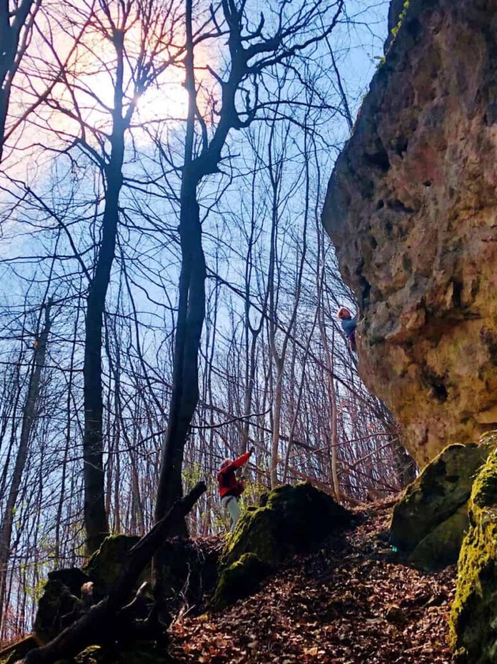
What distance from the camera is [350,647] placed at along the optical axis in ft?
11.4

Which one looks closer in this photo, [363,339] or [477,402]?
[477,402]

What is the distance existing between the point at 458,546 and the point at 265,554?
2058 millimetres

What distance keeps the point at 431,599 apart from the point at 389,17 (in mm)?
8427

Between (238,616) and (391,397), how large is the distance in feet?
13.2

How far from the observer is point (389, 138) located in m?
7.38

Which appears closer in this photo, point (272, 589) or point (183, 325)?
point (272, 589)

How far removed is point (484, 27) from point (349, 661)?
21.5 ft

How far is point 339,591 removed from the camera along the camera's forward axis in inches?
178

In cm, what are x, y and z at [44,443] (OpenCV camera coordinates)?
(-427, 233, 1067)

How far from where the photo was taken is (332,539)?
5884mm

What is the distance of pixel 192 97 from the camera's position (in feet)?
20.8

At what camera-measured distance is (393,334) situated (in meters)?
7.00

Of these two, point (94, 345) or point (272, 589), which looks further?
point (94, 345)

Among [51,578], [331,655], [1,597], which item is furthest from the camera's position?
[1,597]

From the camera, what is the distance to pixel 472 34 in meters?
5.99

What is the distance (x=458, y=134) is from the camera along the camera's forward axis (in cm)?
614

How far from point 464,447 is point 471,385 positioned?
1336 mm

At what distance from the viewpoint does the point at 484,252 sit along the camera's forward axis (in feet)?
18.8

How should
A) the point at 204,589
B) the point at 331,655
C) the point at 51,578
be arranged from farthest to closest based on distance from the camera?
1. the point at 204,589
2. the point at 51,578
3. the point at 331,655

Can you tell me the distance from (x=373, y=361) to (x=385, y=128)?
3.40 meters

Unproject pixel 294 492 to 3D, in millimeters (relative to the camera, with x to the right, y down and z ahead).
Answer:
(550, 1937, 6146)

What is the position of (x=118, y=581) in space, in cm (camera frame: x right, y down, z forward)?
(-88, 169, 346)
